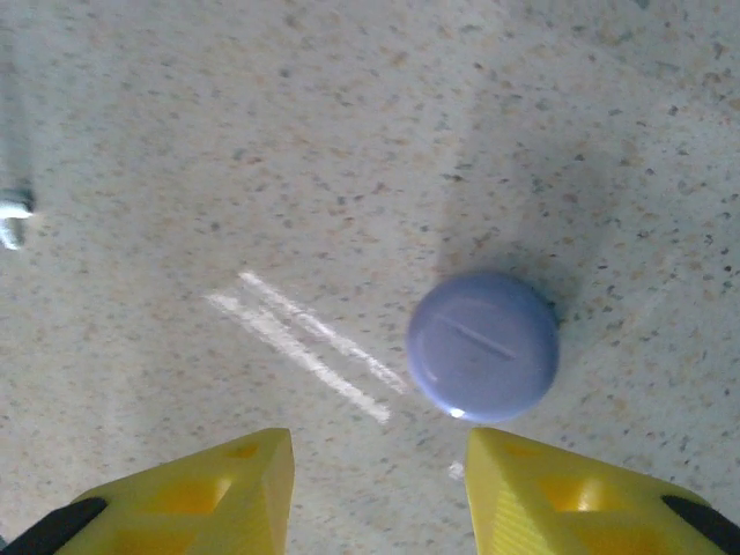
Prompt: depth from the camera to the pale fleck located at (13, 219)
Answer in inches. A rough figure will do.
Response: about 9 inches

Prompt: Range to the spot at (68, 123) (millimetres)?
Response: about 207 millimetres

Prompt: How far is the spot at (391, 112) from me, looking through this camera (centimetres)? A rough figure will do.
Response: about 15 centimetres

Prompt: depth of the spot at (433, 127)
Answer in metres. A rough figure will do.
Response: about 0.15 metres

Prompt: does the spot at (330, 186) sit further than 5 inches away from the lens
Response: yes

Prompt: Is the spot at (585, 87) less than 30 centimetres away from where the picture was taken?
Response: yes

